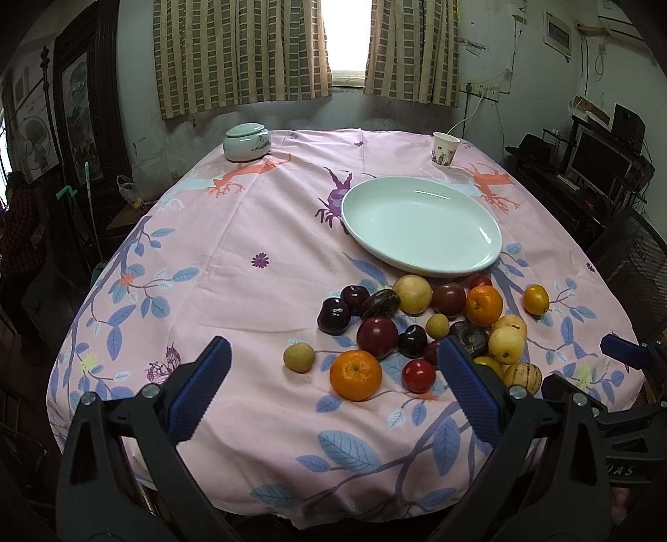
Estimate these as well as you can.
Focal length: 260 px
### Ranking the large empty white plate at (421,225) and the lidded ceramic jar at (246,142) by distance from the camera, which comes out farther?
The lidded ceramic jar.

### From the paper cup at (445,149), how far is the lidded ceramic jar at (246,142), in mm?
503 millimeters.

### Checking: how far is the large empty white plate at (421,225) from the point at (368,404), in mm?
285 millimeters.

### From where this photo was taken, how far away is the paper cup at (445,149), in mm?
543 millimeters.

